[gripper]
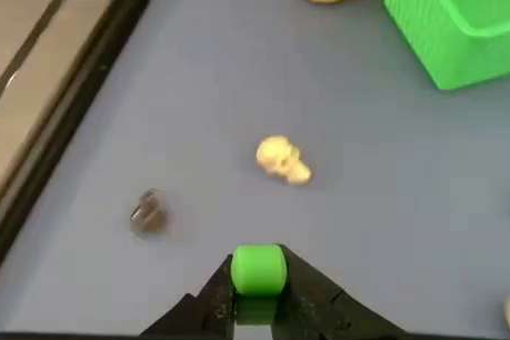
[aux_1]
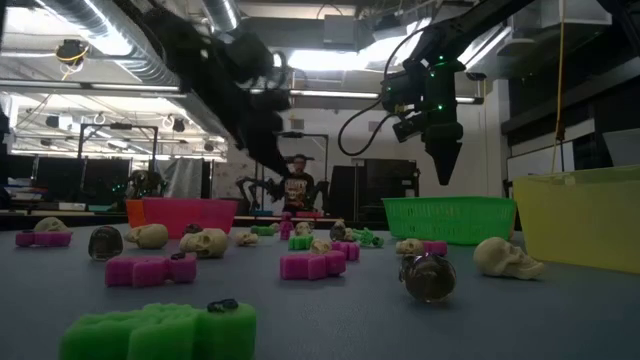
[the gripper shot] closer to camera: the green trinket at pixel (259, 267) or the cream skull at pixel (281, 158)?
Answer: the green trinket
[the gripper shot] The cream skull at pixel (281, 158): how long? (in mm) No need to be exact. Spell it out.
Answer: thirty-six millimetres
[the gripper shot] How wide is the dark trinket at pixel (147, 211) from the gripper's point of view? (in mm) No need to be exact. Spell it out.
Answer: twenty-one millimetres
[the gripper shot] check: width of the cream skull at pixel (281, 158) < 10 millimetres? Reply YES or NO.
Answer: NO
